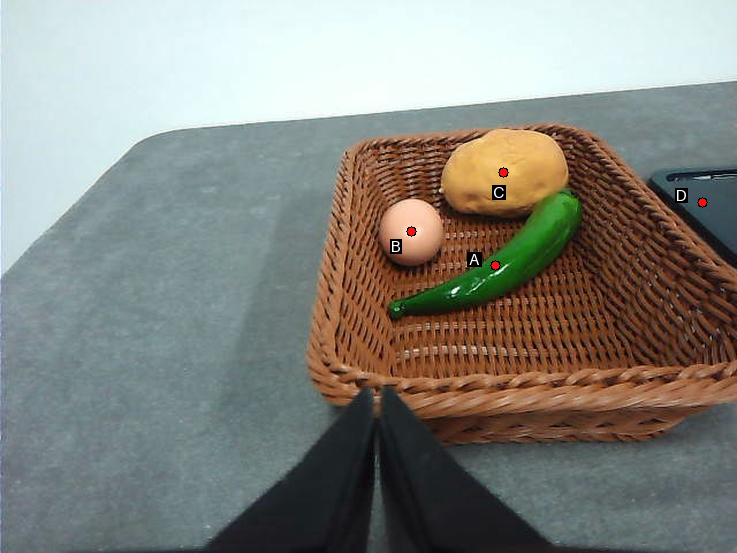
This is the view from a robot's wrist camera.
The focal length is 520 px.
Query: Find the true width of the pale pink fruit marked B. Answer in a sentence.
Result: That'd be about 4.2 centimeters.
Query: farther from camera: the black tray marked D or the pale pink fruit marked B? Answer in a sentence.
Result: It's the black tray.
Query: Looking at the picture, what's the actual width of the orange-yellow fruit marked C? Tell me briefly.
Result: Maybe 6.3 centimeters.
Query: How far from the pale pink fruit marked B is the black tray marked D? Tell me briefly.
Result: Around 25.2 centimeters.
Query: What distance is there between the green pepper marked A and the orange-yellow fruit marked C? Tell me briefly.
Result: About 8.6 centimeters, straight-line.
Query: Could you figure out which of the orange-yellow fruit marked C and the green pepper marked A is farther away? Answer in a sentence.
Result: The orange-yellow fruit, it's more distant.
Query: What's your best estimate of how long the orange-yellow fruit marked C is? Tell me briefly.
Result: 9.0 centimeters, roughly.
